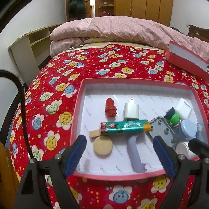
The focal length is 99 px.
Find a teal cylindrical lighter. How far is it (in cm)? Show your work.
Location: (123, 127)
Edge pixels: (100, 129), (150, 125)
Apparent span = √((150 − 100)² + (129 − 125)²) = 50 px
True span ≈ 7.8 cm
Distance = focal length × true span ÷ apparent span = 99 × 7.8 ÷ 50 = 15.4 cm
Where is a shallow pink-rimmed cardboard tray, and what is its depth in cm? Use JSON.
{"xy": [78, 102], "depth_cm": 15.9}
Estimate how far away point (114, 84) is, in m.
0.198
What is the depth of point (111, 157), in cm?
14.7
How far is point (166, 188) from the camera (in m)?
0.123
